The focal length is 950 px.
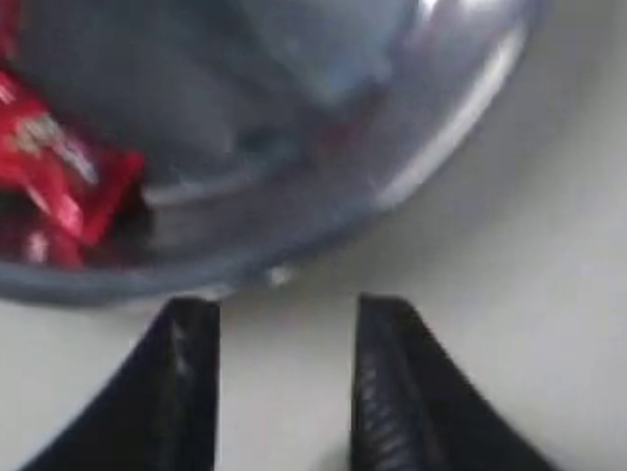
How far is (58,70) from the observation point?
0.253 meters

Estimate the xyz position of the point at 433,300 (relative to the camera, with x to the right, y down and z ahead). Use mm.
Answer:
(32, 17, 261)

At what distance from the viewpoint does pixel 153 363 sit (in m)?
0.098

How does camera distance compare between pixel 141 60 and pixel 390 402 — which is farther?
pixel 141 60

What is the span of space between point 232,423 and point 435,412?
0.179 meters

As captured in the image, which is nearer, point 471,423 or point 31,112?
point 471,423

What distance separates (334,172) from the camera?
23.6 cm

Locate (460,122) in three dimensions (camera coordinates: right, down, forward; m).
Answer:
(0.034, -0.026, 0.221)

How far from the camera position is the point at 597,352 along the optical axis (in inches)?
10.32

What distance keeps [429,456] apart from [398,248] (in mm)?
176

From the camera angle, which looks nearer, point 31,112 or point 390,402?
point 390,402

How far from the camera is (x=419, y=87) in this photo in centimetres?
23.8

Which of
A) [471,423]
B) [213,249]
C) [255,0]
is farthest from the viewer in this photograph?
[255,0]

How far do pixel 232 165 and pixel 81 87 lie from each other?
0.151ft

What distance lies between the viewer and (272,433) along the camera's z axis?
264 millimetres

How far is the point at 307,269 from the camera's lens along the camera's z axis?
26.0 centimetres

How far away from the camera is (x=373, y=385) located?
0.344ft

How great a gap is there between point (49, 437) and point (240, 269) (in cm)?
8.3

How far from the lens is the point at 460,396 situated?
0.310 feet

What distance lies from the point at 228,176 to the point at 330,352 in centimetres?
5.5

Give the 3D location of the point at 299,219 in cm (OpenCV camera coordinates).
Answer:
(-0.3, -0.4, 22.6)

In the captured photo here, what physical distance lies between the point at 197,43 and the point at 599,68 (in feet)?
0.357

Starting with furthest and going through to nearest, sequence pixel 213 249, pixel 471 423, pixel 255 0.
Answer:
pixel 255 0, pixel 213 249, pixel 471 423
